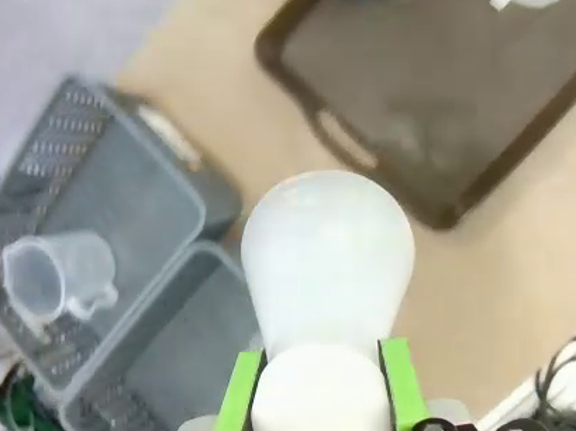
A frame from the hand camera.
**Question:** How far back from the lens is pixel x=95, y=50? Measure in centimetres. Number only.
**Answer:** 164.4

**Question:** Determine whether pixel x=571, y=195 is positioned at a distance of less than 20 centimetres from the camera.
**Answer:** No

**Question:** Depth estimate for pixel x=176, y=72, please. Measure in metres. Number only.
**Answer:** 0.587

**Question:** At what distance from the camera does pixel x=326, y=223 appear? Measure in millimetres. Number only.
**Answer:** 196

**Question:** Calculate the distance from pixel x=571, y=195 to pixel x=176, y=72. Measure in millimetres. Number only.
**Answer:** 466

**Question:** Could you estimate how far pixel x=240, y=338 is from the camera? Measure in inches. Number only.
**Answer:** 23.3

